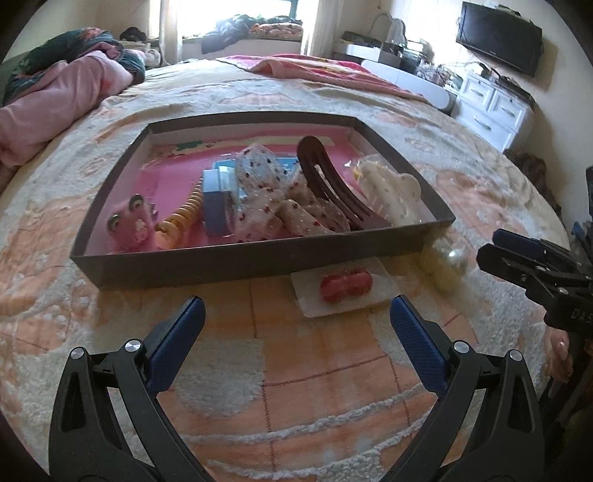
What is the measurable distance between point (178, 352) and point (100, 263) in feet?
0.27

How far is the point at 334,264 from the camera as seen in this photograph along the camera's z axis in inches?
6.24

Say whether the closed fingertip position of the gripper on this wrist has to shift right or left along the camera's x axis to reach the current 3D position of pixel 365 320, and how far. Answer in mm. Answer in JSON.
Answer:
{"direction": "right", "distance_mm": 44}

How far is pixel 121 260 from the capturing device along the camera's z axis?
105mm

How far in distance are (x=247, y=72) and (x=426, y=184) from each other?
0.80 meters

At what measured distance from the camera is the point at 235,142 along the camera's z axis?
273 millimetres

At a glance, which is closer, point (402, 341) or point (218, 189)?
point (402, 341)

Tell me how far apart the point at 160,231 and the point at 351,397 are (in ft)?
0.52

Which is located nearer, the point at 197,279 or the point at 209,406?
the point at 209,406

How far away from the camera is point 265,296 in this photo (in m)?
0.14

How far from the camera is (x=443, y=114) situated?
0.72 meters

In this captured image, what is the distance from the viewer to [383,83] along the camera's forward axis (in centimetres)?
75.6

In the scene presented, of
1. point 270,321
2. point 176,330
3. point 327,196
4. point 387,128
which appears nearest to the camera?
point 176,330

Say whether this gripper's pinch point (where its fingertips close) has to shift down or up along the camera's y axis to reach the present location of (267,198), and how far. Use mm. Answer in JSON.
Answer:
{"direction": "up", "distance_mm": 61}

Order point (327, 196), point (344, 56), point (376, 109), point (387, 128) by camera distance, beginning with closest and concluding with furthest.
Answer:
point (327, 196)
point (387, 128)
point (376, 109)
point (344, 56)

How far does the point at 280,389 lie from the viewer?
10.0 cm

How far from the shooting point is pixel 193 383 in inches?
3.72

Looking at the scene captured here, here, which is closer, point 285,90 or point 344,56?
point 285,90

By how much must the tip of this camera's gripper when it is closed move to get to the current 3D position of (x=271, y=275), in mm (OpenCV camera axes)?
(-16, -9, 19)

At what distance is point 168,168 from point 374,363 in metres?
0.27

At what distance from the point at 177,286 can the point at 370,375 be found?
132 millimetres

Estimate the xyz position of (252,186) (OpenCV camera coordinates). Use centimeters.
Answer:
(-3.3, -3.9, 17.3)

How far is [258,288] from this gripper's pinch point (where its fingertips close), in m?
0.03

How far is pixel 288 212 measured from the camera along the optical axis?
0.536 ft

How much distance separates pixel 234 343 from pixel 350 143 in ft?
1.00

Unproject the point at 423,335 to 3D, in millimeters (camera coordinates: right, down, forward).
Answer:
(50, 39, 74)

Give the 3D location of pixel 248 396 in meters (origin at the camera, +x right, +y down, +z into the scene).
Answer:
(-0.025, 0.083, 0.095)
